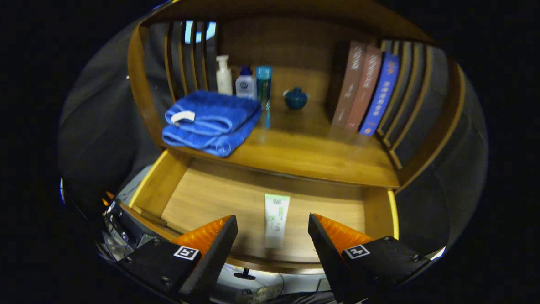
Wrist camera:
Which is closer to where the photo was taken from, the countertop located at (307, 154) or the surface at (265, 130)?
the countertop located at (307, 154)
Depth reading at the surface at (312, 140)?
309 mm
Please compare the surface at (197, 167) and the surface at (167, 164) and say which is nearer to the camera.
the surface at (167, 164)
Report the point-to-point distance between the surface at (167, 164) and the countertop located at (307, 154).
315 mm
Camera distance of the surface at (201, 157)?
271 mm
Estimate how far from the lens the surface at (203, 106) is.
285 mm
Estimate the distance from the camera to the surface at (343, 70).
262 mm
